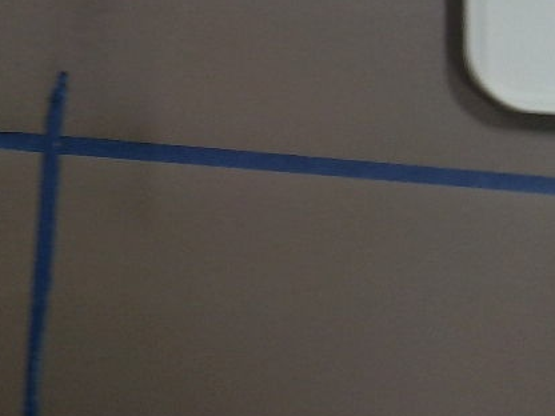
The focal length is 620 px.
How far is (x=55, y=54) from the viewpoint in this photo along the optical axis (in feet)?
1.06

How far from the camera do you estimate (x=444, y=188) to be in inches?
13.45

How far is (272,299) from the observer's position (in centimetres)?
32.9

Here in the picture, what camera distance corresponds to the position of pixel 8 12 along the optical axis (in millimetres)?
321

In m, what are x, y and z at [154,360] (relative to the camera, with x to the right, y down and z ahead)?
(-0.064, 0.079, 0.321)

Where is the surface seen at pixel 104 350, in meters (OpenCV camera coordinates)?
(-0.089, 0.073, 0.318)

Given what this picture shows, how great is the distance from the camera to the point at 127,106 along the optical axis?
0.33 m

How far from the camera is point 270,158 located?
332 mm

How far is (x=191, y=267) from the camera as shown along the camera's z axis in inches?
12.81

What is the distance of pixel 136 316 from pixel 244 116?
0.12 metres

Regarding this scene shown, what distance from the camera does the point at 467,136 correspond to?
1.129 feet

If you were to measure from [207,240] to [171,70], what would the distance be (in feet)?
0.31

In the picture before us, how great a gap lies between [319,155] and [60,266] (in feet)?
0.48

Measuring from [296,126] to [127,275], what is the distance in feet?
0.39

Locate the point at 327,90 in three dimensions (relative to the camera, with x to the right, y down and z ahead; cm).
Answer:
(2.7, -6.4, 33.8)

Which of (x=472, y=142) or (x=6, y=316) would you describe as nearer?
(x=6, y=316)

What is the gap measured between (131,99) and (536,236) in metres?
0.23

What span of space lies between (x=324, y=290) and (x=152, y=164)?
0.11 m

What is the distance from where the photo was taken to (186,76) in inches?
12.98

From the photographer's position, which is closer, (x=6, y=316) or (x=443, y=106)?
(x=6, y=316)

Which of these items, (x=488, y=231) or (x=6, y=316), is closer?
(x=6, y=316)
